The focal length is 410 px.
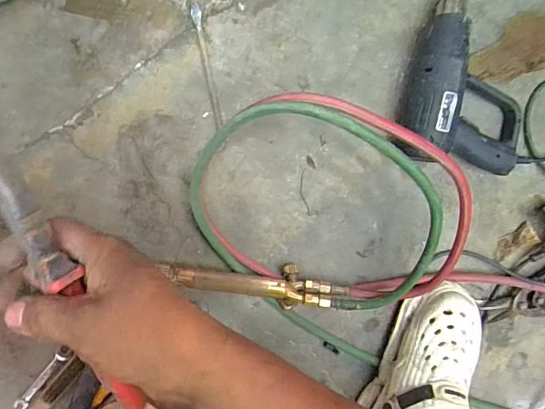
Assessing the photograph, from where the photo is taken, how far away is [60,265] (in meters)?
0.253

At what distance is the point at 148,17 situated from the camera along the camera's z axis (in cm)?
56.4

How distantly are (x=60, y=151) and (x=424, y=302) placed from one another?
0.556 metres

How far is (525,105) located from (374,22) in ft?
0.816

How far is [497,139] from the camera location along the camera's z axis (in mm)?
617

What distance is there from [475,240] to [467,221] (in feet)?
0.509

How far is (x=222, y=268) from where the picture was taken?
1.930ft

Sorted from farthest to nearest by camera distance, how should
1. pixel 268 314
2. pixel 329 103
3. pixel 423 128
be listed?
1. pixel 268 314
2. pixel 423 128
3. pixel 329 103

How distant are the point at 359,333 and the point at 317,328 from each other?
0.065 metres

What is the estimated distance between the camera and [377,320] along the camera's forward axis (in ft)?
2.041

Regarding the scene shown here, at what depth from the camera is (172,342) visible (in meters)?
0.231

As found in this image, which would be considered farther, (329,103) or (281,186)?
(281,186)

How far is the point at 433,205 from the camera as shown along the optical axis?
19.04 inches

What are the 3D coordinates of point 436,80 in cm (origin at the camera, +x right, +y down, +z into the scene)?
(20.8, -15.8, 54.3)

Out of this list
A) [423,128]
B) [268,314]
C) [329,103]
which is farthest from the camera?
[268,314]

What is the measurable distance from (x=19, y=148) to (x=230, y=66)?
1.031 feet

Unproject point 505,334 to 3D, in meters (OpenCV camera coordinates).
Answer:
(0.359, 0.202, 0.649)

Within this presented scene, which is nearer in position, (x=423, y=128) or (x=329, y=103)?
(x=329, y=103)

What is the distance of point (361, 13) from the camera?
594mm

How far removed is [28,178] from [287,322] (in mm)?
422

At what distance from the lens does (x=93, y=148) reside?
57.0 cm

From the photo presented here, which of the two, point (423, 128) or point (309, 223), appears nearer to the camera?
point (423, 128)

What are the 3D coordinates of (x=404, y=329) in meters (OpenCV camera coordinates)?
(0.190, 0.181, 0.596)
